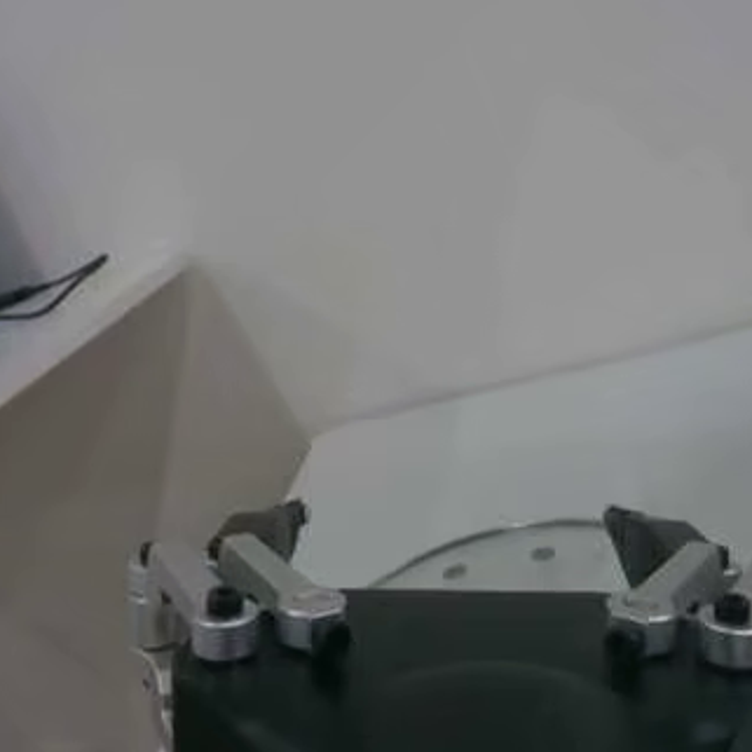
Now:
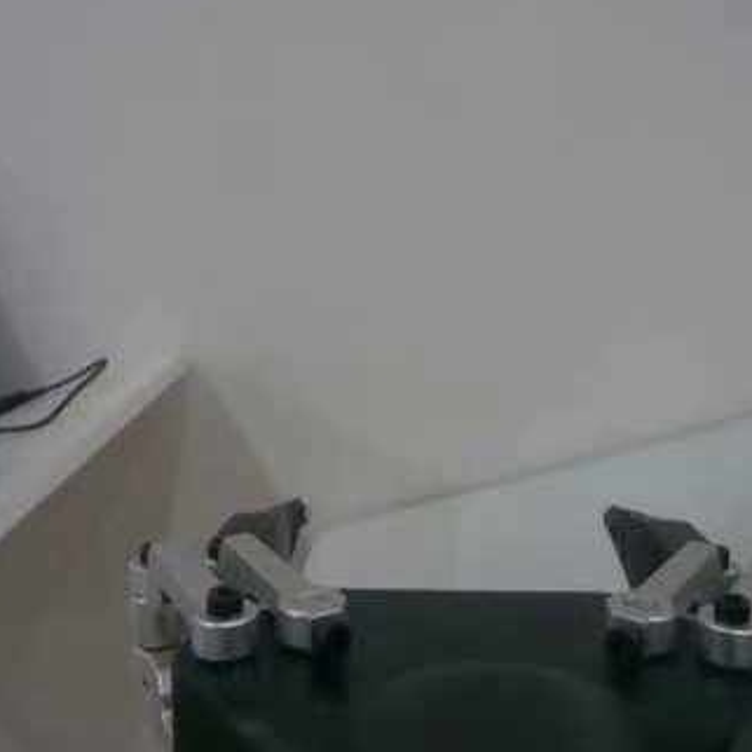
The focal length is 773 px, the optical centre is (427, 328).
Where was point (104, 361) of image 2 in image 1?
[105, 257]
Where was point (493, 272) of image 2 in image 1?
[496, 171]
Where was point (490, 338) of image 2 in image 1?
[492, 239]
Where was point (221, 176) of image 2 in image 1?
[221, 67]
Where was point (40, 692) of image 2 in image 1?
[50, 583]
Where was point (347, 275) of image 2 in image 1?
[349, 172]
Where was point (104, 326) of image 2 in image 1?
[102, 221]
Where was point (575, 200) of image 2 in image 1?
[582, 96]
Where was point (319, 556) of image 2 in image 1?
[318, 454]
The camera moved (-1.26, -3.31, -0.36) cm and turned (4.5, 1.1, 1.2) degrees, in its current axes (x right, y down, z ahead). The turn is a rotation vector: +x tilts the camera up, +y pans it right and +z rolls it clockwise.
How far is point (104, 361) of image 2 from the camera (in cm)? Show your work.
In image 1: (105, 257)
Lens distortion: small
Corrected for the turn = (105, 257) rotated by (-4.5, -1.1, -1.2) degrees = (88, 325)
Parallax in y = 325 - 361 = -36 px
Pixels from centre = 325 - 328 = -3 px
Depth = (focal length * move down - pixels from centre * move ahead) / parallax = (773 * (-3.31) - (-3) * (-0.36)) / (-36) = (-2558.63 - 1.08) / (-36) = -2559.71 / (-36) = 71.1 cm
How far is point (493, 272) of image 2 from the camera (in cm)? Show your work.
In image 1: (496, 171)
Lens distortion: small
Corrected for the turn = (496, 171) rotated by (-4.5, -1.1, -1.2) degrees = (478, 232)
Parallax in y = 232 - 272 = -40 px
Pixels from centre = 232 - 328 = -96 px
Depth = (focal length * move down - pixels from centre * move ahead) / parallax = (773 * (-3.31) - (-96) * (-0.36)) / (-40) = (-2558.63 - 34.56) / (-40) = -2593.19 / (-40) = 64.8 cm
